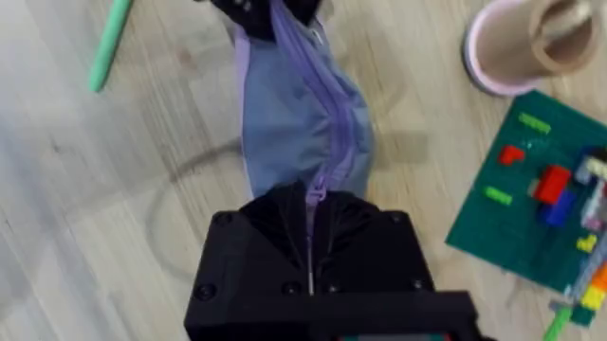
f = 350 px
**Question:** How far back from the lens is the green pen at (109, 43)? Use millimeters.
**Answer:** 271 millimeters

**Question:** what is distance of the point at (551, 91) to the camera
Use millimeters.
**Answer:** 318 millimeters

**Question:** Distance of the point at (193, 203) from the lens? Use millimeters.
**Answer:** 302 millimeters

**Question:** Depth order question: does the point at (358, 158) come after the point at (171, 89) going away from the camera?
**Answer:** no

